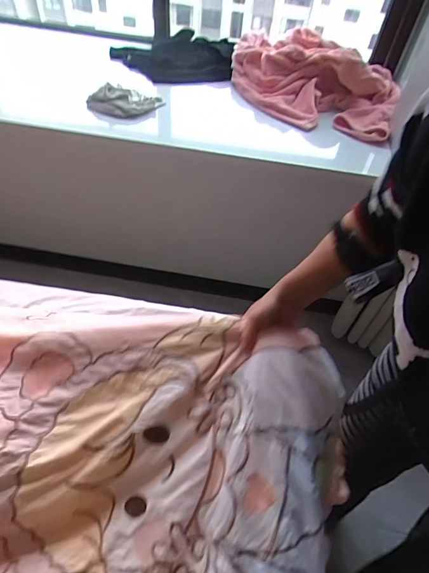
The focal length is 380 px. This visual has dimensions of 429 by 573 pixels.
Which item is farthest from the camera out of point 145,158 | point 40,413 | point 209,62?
point 209,62

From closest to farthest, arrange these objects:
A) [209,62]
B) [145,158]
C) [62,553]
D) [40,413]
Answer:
1. [62,553]
2. [40,413]
3. [145,158]
4. [209,62]

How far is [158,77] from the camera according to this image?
1.287 meters

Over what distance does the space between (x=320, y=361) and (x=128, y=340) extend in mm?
275

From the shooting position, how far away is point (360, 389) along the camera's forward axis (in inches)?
24.78

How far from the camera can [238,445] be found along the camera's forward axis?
465 millimetres

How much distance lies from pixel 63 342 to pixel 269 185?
32.88 inches

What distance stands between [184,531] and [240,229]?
37.91 inches

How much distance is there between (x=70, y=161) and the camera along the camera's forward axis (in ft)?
3.553

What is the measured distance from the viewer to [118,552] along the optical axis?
444 millimetres

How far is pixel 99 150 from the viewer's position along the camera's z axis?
1020 mm

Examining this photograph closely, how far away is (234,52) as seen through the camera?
3.880ft

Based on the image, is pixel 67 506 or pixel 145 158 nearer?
pixel 67 506

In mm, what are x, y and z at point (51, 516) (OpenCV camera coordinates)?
(-205, 290, 473)

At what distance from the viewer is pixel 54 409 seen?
0.522 m

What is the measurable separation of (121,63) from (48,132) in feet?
1.438

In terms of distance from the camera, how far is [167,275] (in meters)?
1.448

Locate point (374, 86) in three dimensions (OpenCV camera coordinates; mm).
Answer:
(462, -577, 1087)

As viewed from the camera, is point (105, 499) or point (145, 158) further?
point (145, 158)

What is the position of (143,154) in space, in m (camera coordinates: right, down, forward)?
(-0.190, -0.352, 1.001)

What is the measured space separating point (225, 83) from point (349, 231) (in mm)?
1021

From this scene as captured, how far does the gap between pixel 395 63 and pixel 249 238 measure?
0.698m

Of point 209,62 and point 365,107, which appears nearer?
point 365,107
